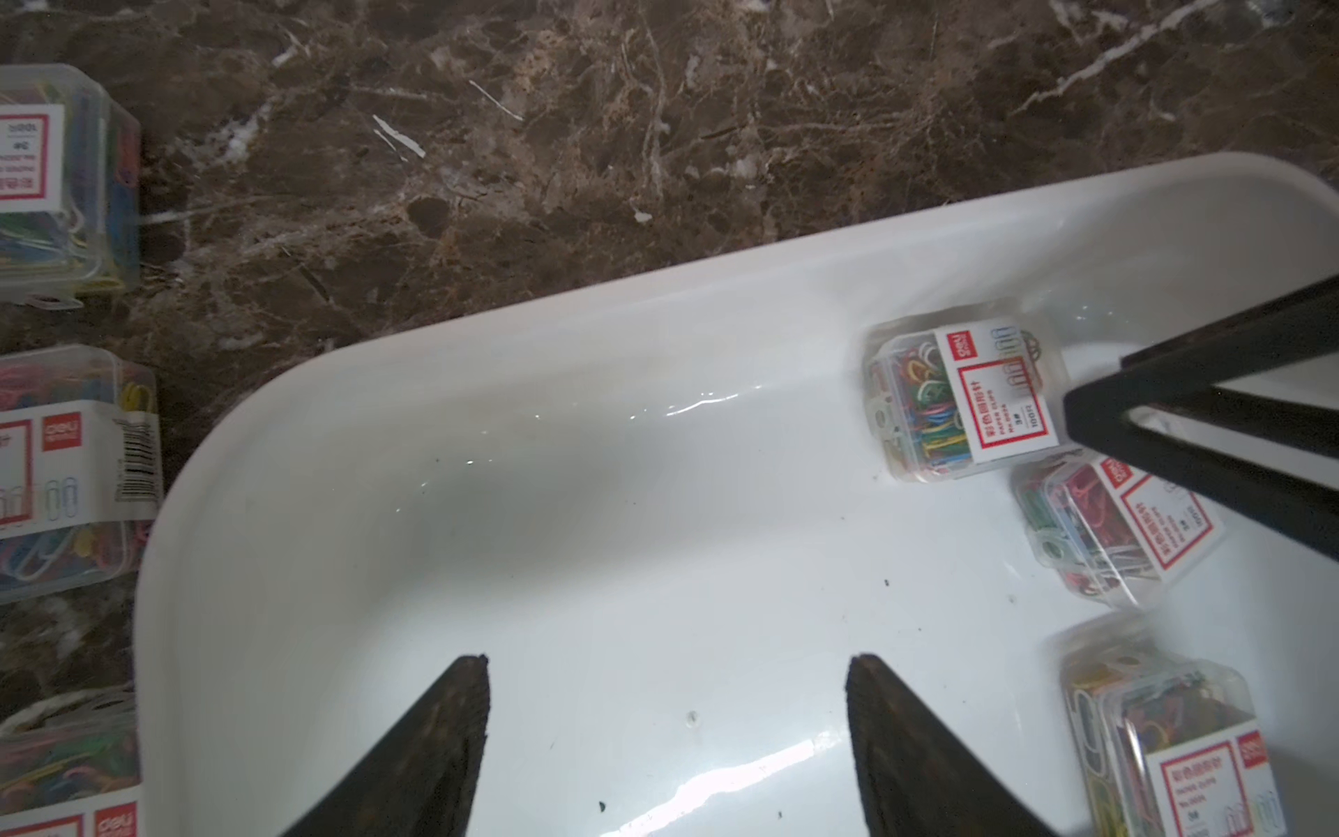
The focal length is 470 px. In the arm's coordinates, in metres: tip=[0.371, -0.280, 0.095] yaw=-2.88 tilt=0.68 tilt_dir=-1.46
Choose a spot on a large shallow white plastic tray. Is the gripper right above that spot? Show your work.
Large shallow white plastic tray: pixel (583, 483)
Spot straight below the gripper: (638, 612)
Error right in the image: about -0.021 m
Error up in the image: about 0.043 m
Image right, in the arm's axes = (cos(yaw), sin(yaw)) = (cos(-2.88), sin(-2.88)) = (-0.966, -0.259)
Image up, in the arm's axes = (-sin(yaw), cos(yaw)) = (0.259, -0.966)
Move = error right * image right + error up * image up = -0.021 * (-0.966, -0.259) + 0.043 * (0.259, -0.966) = (0.031, -0.036) m
Target = tip + move = (0.371, -0.280) + (0.031, -0.036) = (0.402, -0.316) m
Distance to move = sqrt(0.031^2 + (-0.036)^2) = 0.048 m
Lined up (within 0.02 m)? 0.048 >= 0.02, so no
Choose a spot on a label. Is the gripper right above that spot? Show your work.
Label: pixel (1211, 777)
Spot straight below the gripper: (638, 612)
Error right in the image: about 0.192 m
Error up in the image: about -0.049 m
Image right, in the arm's axes = (cos(yaw), sin(yaw)) = (cos(-2.88), sin(-2.88)) = (-0.966, -0.259)
Image up, in the arm's axes = (-sin(yaw), cos(yaw)) = (0.259, -0.966)
Move = error right * image right + error up * image up = 0.192 * (-0.966, -0.259) + (-0.049) * (0.259, -0.966) = (-0.198, -0.002) m
Target = tip + move = (0.371, -0.280) + (-0.198, -0.002) = (0.173, -0.282) m
Distance to move = sqrt((-0.198)^2 + (-0.002)^2) = 0.198 m
Lined up (within 0.02 m)? 0.198 >= 0.02, so no
